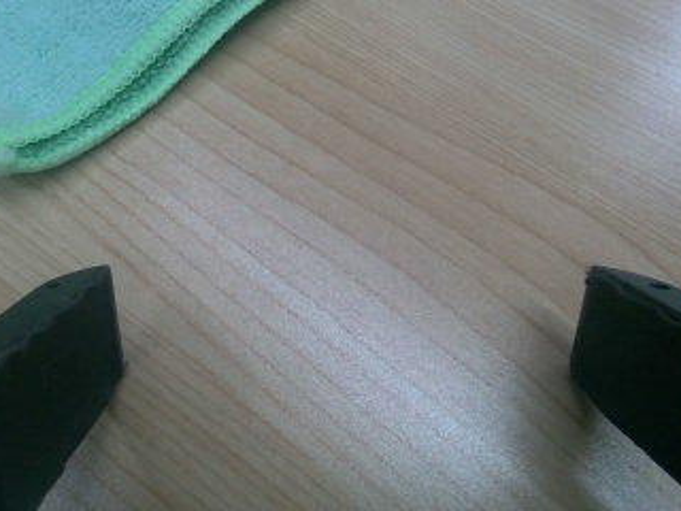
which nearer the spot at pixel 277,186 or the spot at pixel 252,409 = the spot at pixel 252,409
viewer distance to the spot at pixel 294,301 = 10.2 centimetres
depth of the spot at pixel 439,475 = 8.9 centimetres
